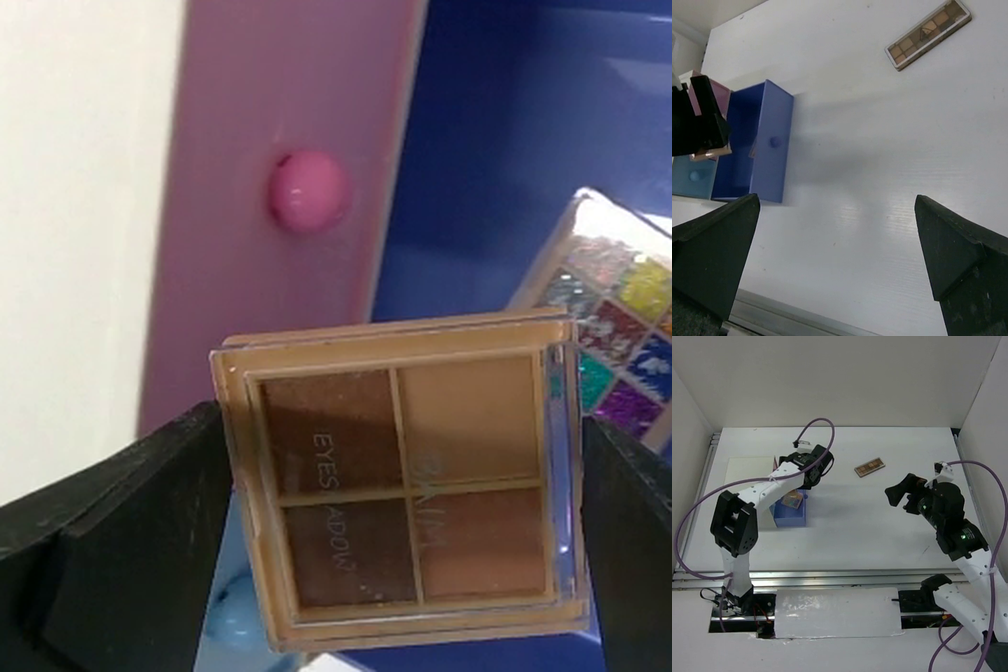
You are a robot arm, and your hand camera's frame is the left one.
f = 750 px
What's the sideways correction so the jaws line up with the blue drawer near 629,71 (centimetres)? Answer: right by 6.9 cm
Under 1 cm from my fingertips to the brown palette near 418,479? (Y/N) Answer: N
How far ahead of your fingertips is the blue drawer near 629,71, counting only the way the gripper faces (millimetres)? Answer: about 149 mm
